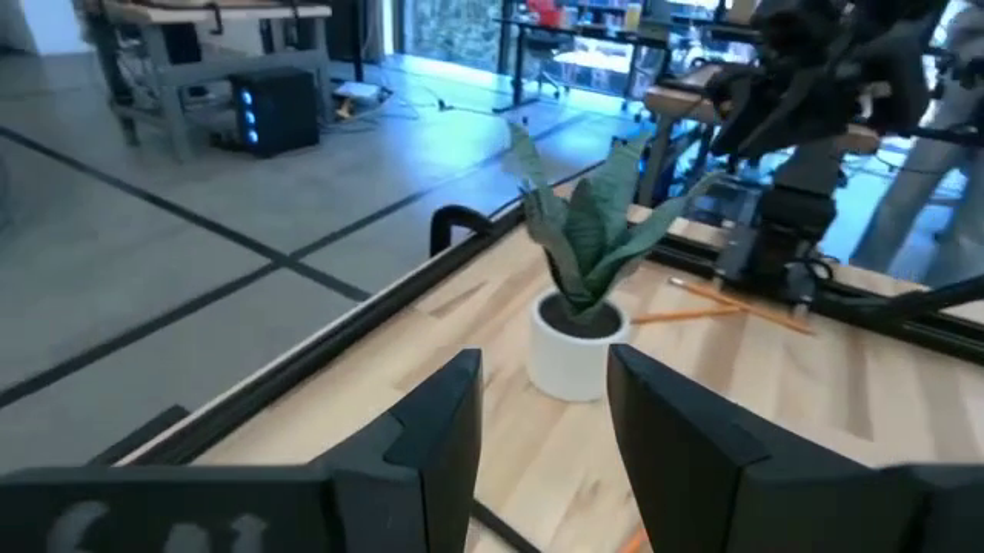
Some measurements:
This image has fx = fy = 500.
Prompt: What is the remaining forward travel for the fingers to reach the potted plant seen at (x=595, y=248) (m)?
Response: 0.325 m.

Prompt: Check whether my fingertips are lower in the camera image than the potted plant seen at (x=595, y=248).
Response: Yes.

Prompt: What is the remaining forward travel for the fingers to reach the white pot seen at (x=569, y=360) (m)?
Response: 0.315 m.

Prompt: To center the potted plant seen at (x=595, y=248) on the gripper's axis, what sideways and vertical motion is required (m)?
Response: Right by 0.075 m / down by 0.066 m.

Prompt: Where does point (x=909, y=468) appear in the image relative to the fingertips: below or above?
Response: Below.

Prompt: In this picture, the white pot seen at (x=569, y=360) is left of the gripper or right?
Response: Right.

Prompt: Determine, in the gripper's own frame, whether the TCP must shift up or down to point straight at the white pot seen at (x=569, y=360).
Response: Down.

